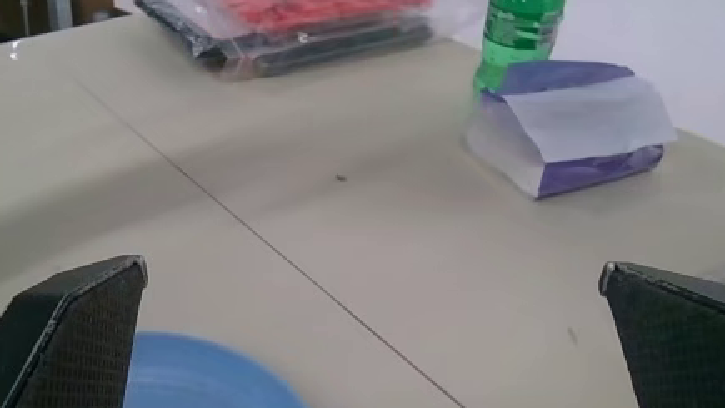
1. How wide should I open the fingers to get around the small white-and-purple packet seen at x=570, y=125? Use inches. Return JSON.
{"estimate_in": 6.1}
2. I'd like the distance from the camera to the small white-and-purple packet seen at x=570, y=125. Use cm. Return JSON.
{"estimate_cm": 51.4}
